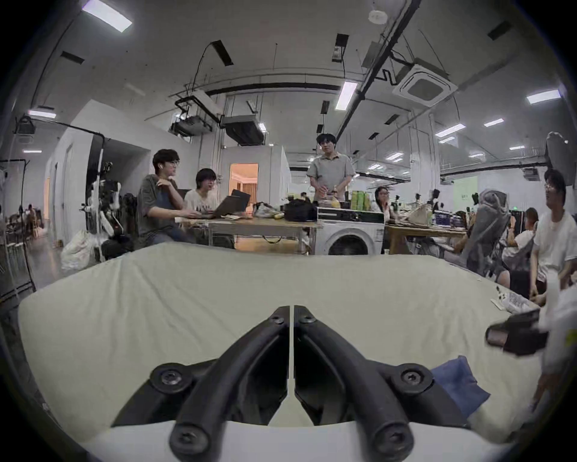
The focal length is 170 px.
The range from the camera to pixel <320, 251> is 53.2 in.
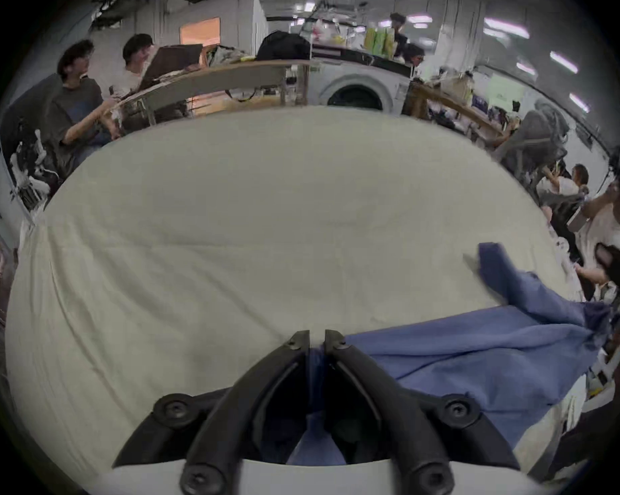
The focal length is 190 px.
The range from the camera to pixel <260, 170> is 10.1 in.
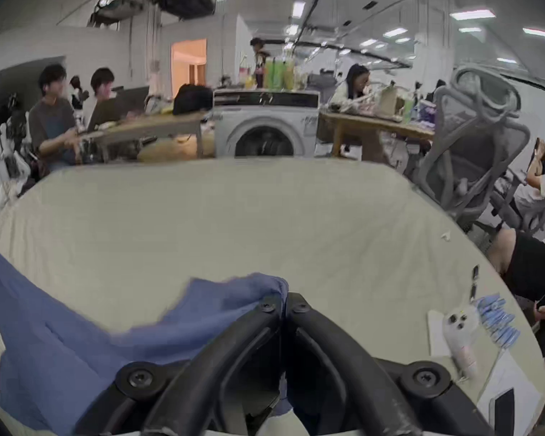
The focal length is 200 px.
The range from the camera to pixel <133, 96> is 41.2 in.
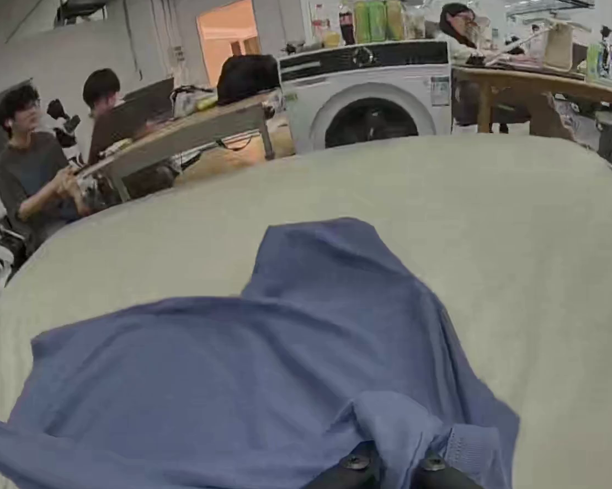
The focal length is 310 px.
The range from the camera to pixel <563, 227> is 13.1 in.
